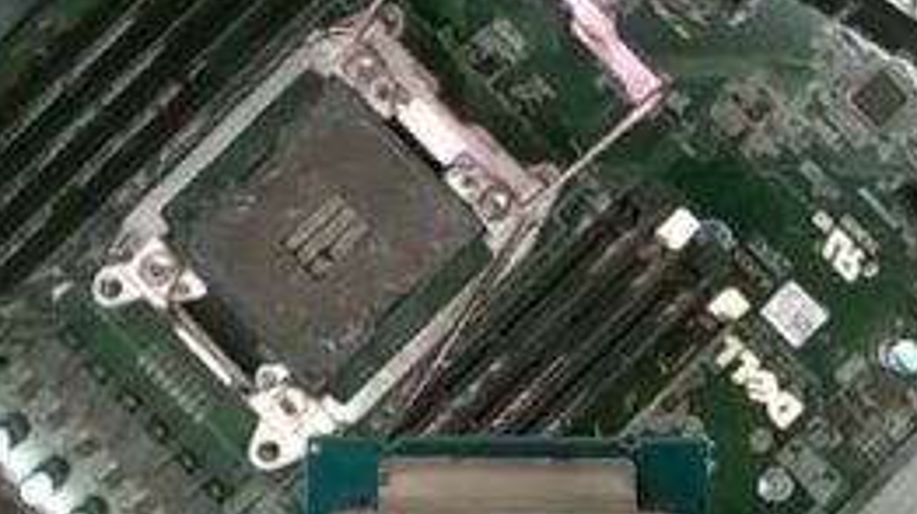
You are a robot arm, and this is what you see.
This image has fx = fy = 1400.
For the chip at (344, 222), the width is 6.0 centimeters.
